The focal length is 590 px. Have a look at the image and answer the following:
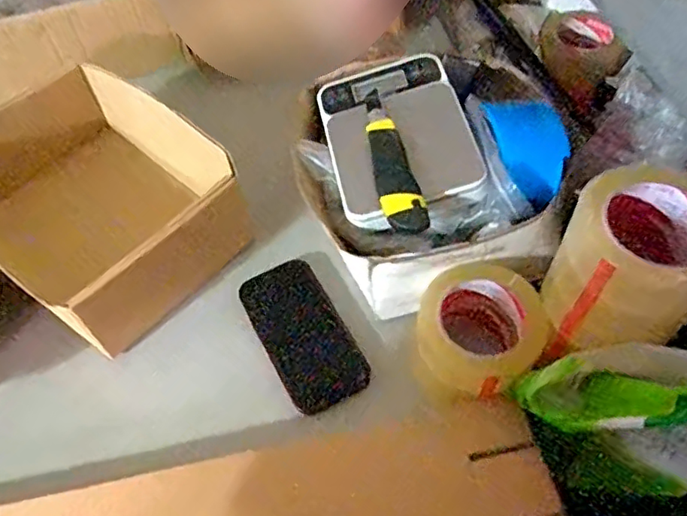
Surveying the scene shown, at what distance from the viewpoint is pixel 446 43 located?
0.914 m

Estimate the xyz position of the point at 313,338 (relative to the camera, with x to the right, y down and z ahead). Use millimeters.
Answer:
(-30, 81, 598)

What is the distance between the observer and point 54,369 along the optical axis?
615mm

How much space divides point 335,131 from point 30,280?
0.377 metres

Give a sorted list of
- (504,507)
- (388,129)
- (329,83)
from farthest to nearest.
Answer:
(329,83), (388,129), (504,507)

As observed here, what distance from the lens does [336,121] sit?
2.117 feet

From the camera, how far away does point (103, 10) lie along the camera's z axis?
803 millimetres

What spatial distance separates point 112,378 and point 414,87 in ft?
1.463

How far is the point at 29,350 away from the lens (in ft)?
2.022

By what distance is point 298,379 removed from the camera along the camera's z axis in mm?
582

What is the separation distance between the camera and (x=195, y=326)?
0.655m

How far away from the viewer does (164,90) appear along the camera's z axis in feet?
2.950

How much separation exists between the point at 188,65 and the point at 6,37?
0.796ft

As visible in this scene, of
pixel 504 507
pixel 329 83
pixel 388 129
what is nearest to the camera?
pixel 504 507

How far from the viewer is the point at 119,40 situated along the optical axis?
0.840m

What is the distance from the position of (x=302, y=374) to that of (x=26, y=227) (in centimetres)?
36.5

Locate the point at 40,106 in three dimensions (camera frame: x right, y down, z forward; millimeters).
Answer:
(-360, -180, 705)

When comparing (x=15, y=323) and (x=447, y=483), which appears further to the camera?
(x=15, y=323)

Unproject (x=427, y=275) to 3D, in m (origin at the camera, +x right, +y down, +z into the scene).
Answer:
(0.079, 0.017, 0.558)

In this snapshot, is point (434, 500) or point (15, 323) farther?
point (15, 323)

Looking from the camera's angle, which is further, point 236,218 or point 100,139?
point 100,139

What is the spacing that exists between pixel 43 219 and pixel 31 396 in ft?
0.675
